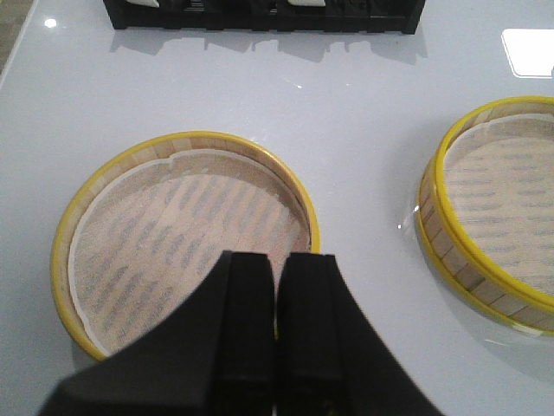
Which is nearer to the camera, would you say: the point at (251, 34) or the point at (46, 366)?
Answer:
The point at (46, 366).
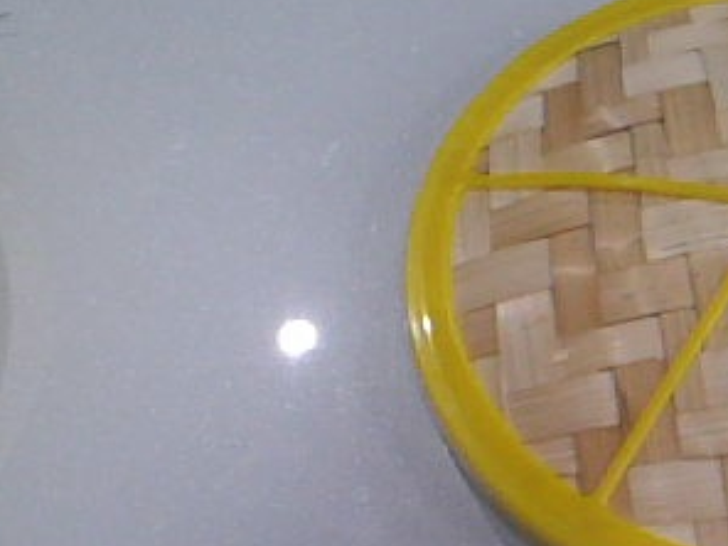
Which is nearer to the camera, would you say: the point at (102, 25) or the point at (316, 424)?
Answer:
The point at (316, 424).
